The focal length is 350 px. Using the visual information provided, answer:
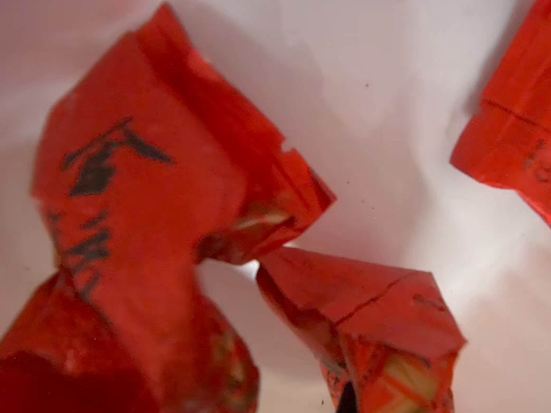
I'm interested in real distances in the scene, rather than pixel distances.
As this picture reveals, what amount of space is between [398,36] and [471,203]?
61 mm

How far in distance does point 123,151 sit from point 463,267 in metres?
0.117

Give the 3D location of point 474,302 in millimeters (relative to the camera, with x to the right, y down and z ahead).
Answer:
(80, 36, 128)

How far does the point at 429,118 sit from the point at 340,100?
0.028 meters

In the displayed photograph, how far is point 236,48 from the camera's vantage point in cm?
8.9

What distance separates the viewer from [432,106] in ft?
0.320

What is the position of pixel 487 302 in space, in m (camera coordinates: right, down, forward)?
(0.084, 0.036, 0.125)

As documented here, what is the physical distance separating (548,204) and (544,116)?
0.078 ft

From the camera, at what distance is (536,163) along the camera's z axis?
84mm

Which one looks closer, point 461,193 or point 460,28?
point 460,28

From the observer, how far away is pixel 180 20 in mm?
85

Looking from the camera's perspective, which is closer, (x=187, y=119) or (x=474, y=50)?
(x=187, y=119)

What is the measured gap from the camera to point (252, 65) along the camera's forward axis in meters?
0.091

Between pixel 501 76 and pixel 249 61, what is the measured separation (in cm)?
6.7

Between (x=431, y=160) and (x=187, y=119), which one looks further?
(x=431, y=160)

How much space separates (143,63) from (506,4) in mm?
93

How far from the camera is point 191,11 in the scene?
0.280 feet

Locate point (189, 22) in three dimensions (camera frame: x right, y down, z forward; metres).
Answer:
(-0.018, -0.039, 0.086)

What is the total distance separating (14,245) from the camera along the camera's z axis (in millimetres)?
106

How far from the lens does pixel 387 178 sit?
0.350 ft

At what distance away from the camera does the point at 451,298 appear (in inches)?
5.16
